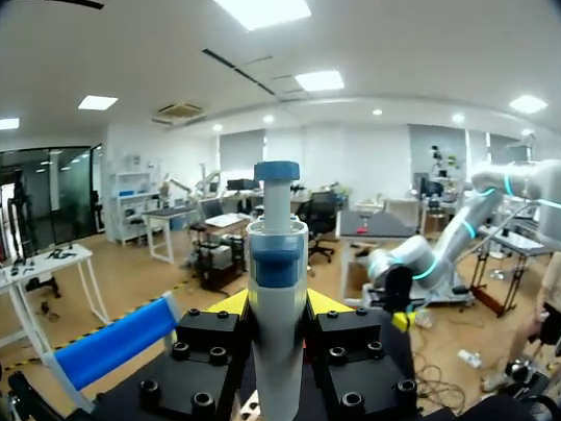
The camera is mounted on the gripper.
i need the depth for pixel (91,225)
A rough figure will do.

4.2 m.

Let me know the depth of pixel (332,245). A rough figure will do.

3.8 m.

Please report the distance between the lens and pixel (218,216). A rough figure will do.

2.5 m.

